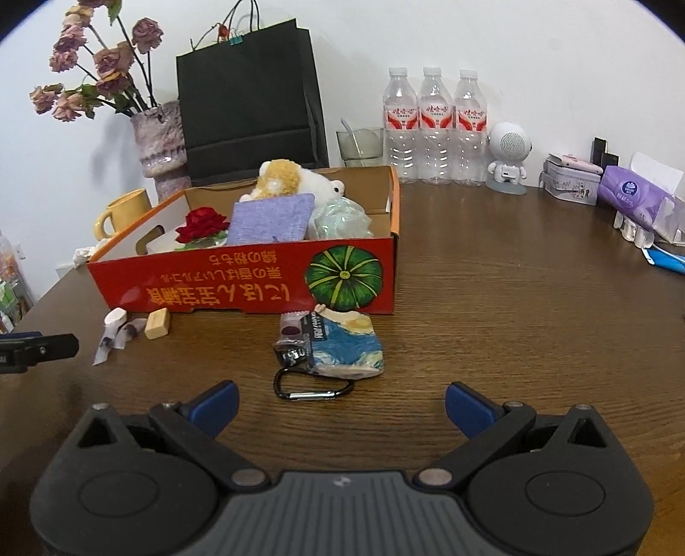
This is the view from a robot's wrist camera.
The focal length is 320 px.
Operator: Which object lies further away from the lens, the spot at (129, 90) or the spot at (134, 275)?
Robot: spot at (129, 90)
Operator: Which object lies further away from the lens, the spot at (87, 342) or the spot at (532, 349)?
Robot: spot at (87, 342)
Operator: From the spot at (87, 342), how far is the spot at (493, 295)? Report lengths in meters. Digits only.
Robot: 0.433
